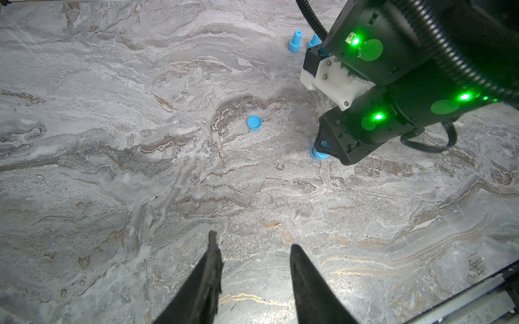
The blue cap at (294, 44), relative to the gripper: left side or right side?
right

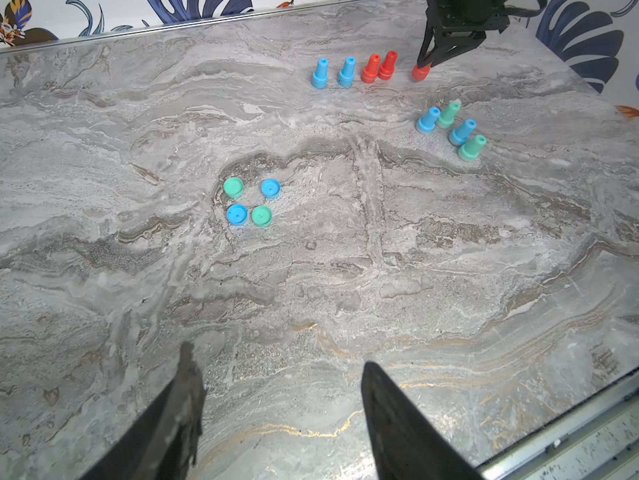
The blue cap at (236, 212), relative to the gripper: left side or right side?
left

